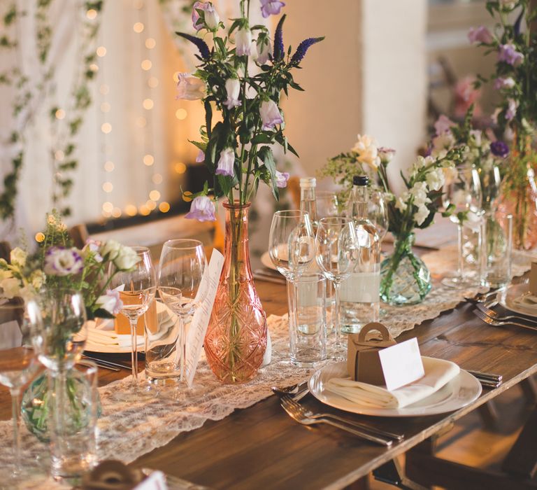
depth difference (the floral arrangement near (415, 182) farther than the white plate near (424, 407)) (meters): 0.5
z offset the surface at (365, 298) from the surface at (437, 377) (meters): 0.3
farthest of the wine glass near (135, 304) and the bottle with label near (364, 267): bottle with label
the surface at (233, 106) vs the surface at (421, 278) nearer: surface at (233, 106)
